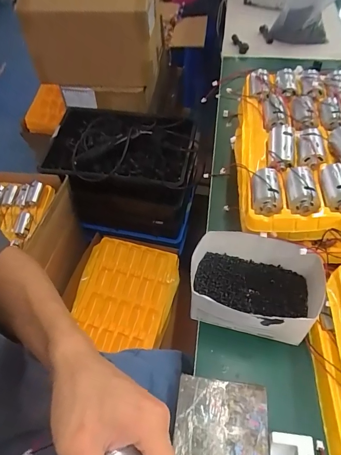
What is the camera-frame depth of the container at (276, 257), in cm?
42.5
